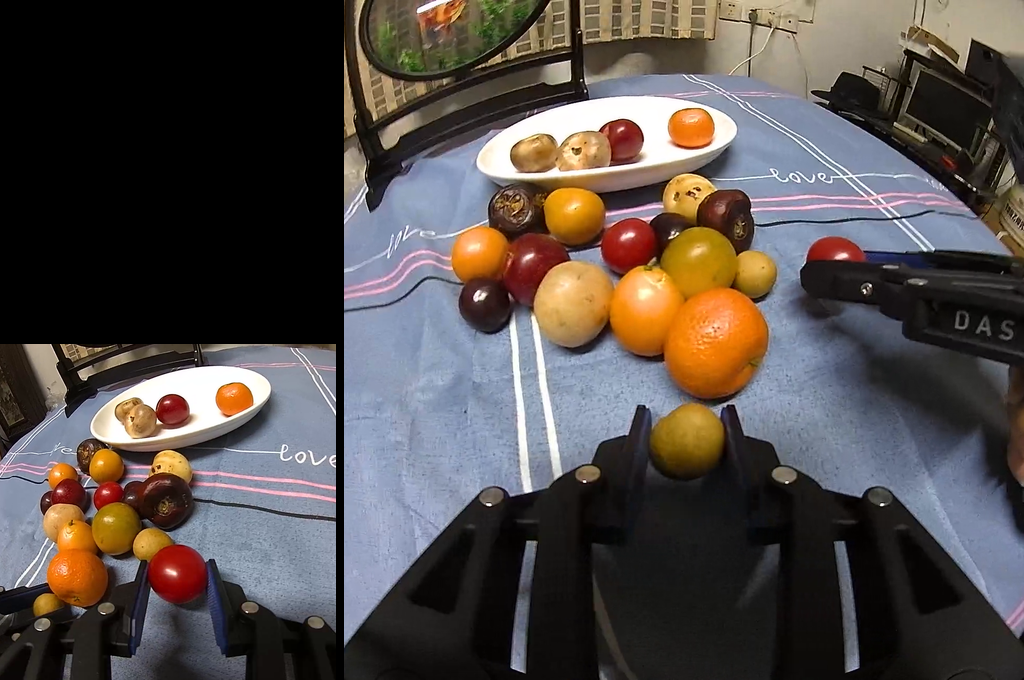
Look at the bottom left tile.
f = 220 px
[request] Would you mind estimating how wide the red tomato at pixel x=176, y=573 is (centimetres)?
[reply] 3.0
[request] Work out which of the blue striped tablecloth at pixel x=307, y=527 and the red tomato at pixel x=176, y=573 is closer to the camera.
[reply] red tomato
